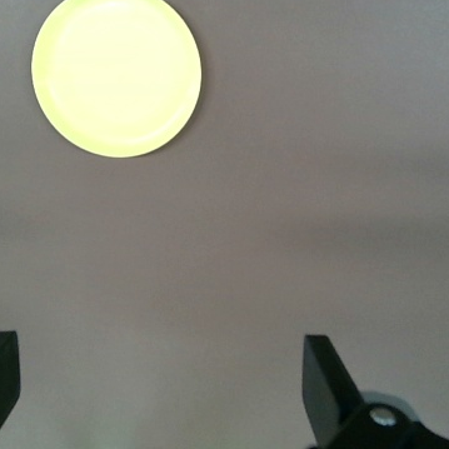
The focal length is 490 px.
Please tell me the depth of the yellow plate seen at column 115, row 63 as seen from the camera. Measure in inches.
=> About 21 in.
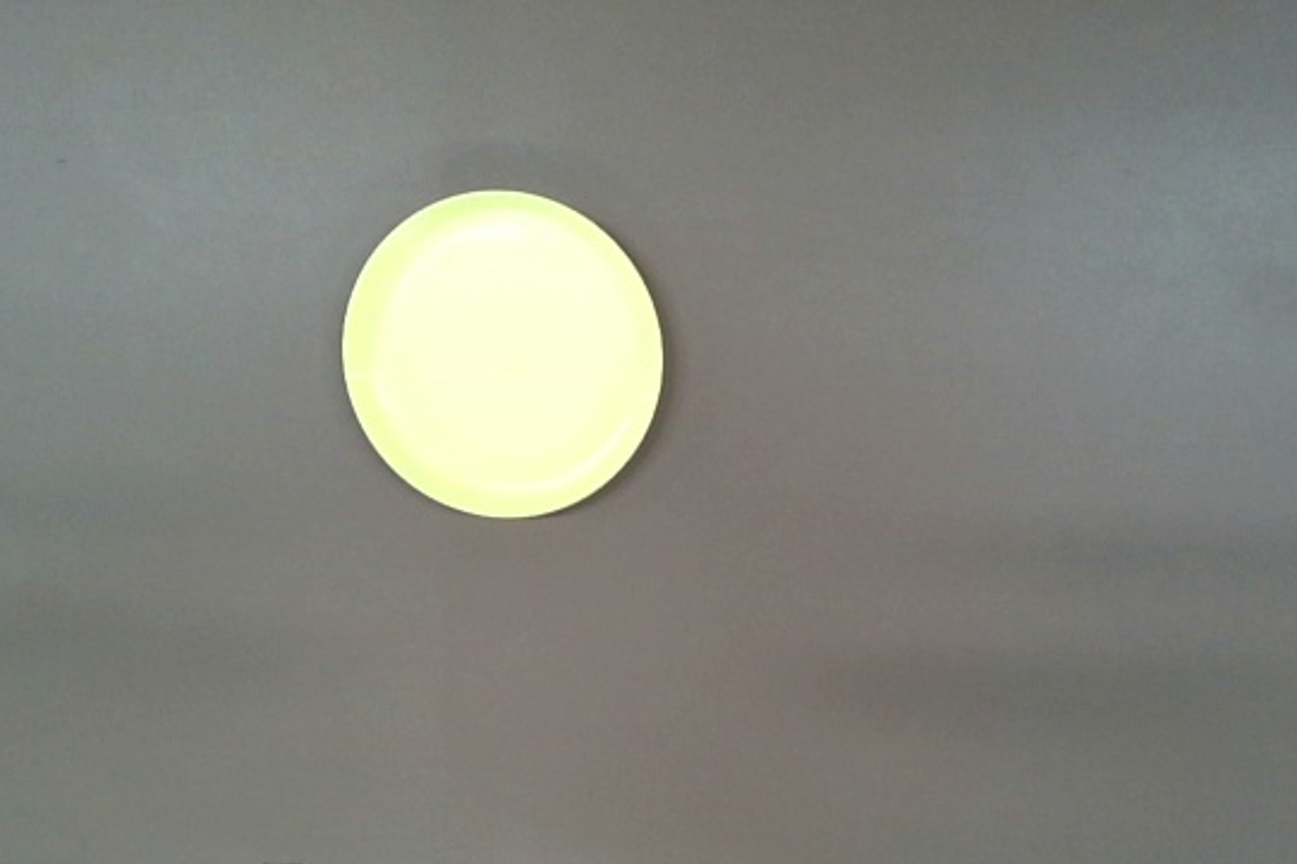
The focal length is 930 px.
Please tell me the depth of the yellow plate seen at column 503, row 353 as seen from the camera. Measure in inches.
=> About 21 in.
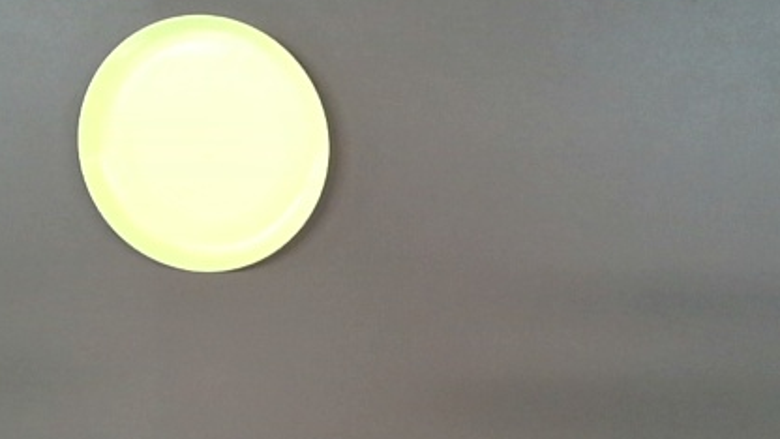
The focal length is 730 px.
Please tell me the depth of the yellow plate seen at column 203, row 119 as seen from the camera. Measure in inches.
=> About 21 in.
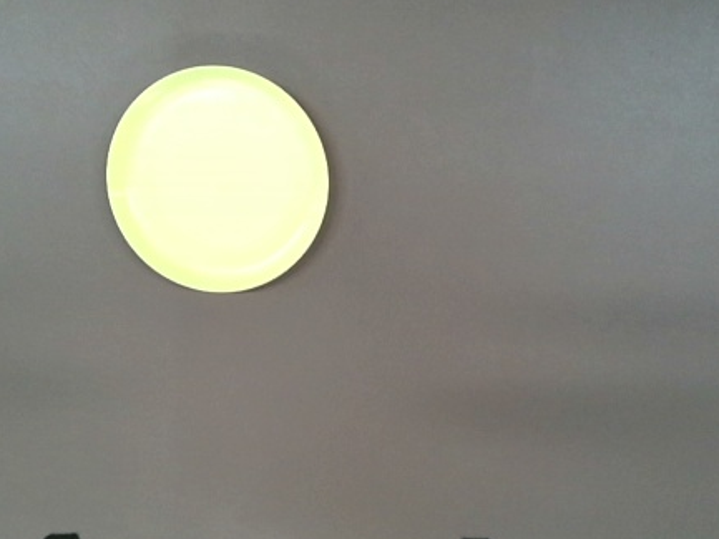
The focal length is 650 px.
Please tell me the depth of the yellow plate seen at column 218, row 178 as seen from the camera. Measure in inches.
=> About 21 in.
